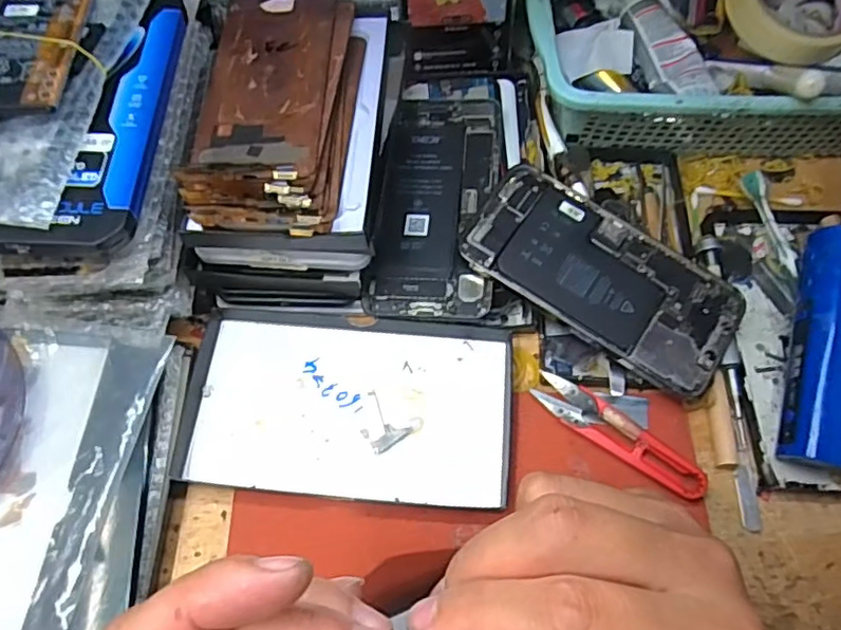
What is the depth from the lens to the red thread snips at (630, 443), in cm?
34.7
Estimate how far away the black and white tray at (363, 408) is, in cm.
35.7
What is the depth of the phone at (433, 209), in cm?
38.8
